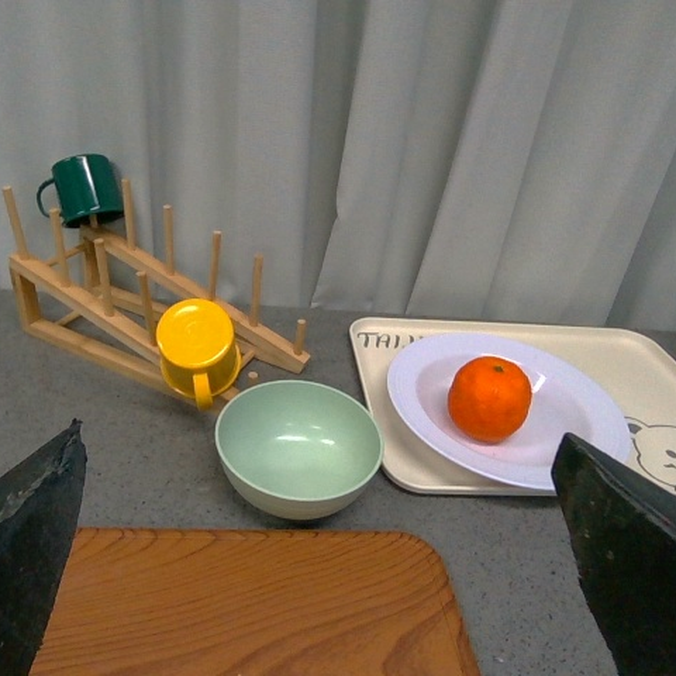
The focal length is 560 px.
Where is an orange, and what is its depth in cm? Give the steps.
Location: (490, 395)
Endpoints: (476, 438), (502, 359)
Size in pixels = √((502 − 476)² + (438 − 359)²) = 83 px
Actual size ≈ 7.7 cm
Depth = focal length × actual size ÷ size in pixels = 560 × 7.7 ÷ 83 = 52.0 cm
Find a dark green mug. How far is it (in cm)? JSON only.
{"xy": [83, 179], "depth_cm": 63.3}
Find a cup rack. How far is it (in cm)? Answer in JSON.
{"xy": [109, 306], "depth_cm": 57.3}
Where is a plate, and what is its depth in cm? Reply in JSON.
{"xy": [571, 402], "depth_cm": 59.2}
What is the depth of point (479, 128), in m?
0.598
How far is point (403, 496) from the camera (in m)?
0.479
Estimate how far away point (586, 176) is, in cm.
63.6
